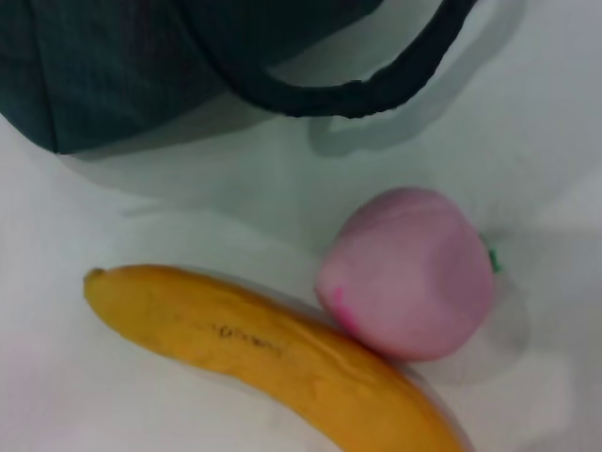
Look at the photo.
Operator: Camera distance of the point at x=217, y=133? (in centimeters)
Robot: 26.1 cm
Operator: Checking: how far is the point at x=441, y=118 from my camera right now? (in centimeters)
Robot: 25.1 cm
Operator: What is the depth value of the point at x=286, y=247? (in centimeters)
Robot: 25.2 cm
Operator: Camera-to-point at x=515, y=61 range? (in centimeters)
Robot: 25.0 cm
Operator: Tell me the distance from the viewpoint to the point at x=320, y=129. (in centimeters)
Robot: 25.7 cm
